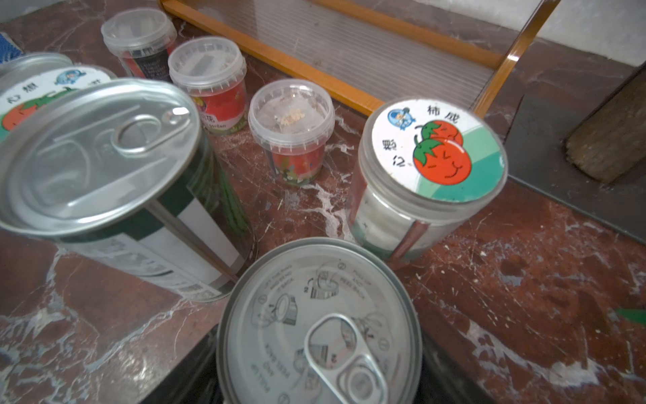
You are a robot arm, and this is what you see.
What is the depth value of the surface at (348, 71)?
30.3 cm.
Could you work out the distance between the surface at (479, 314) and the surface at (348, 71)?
28.7 cm.
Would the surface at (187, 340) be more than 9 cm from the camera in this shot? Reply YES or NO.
YES.
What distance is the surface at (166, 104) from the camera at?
10.3 cm.
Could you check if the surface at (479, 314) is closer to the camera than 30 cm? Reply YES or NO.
YES.
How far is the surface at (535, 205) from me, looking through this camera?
21.6 cm.
